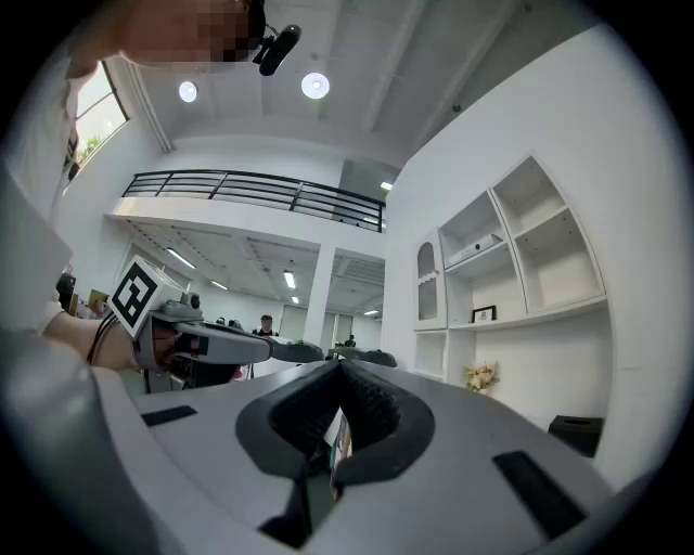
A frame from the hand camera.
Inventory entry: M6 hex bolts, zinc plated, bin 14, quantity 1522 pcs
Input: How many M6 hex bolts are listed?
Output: 1522 pcs
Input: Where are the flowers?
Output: The flowers are under the wall shelves, next to the white wall.
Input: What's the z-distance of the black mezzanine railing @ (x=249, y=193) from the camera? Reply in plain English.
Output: The distance from the camera to the black mezzanine railing @ (x=249, y=193) is 2.52m.
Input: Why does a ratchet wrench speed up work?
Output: It turns a fastener in one direction and swings back freely, so you needn't lift it off each time.
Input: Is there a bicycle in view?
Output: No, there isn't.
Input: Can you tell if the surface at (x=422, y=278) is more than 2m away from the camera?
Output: No
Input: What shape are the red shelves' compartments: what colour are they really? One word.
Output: White
